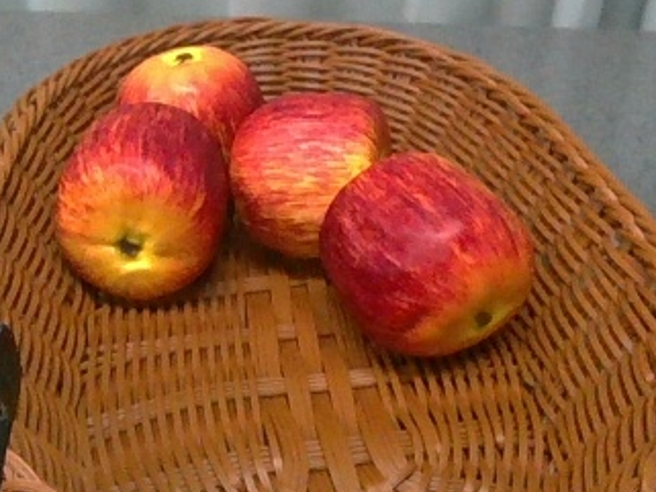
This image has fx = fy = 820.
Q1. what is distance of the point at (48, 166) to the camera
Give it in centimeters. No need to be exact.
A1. 33

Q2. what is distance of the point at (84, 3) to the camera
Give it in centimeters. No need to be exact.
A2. 64

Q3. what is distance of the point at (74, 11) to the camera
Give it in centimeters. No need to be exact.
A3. 64

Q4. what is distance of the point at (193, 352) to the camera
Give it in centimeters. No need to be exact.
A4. 30

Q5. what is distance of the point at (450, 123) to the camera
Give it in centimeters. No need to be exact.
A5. 40

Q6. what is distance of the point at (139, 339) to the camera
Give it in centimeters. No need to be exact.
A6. 30

